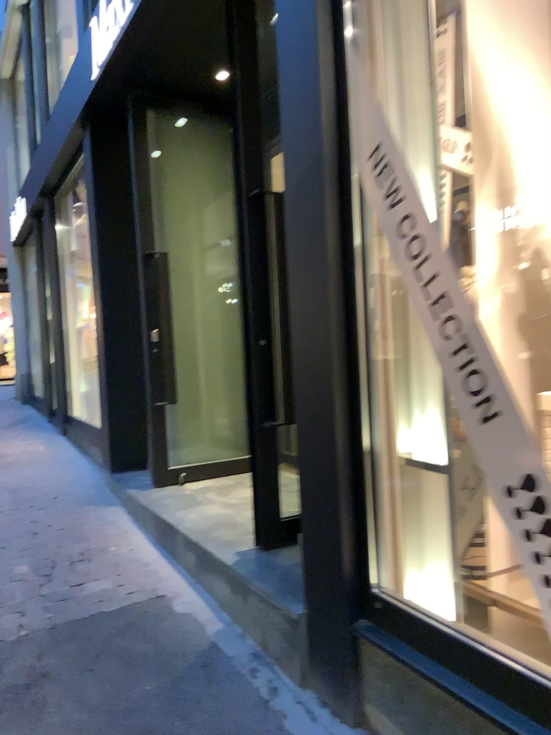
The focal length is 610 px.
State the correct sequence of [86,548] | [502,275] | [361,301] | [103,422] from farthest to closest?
[103,422]
[86,548]
[502,275]
[361,301]

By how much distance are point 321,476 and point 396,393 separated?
345 mm

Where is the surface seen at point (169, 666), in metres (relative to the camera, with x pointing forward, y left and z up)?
(2.17, 0.37, -1.09)

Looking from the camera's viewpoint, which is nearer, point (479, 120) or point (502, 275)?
point (502, 275)

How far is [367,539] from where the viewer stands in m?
1.97

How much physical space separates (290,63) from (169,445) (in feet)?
9.63

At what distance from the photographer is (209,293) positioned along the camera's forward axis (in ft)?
14.3

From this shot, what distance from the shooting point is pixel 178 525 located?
309 cm

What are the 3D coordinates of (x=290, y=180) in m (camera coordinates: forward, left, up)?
(1.96, -0.05, 0.57)

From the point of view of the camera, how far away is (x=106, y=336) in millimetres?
4637

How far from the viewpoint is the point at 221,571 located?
8.48 ft

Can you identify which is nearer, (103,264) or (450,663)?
(450,663)

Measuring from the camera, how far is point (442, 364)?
4.91 ft

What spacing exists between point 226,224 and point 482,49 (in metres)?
2.54

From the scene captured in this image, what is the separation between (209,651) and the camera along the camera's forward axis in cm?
223

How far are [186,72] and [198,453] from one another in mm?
2504

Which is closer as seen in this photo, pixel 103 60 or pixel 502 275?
pixel 502 275

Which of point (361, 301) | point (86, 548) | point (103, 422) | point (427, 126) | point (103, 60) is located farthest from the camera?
point (103, 422)

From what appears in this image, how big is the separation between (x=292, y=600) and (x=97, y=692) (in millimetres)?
721

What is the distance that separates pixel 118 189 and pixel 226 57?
177cm

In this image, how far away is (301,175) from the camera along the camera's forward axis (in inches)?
75.8

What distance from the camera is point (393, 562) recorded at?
1896mm

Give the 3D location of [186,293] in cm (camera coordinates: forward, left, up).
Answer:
(432, 62, 47)
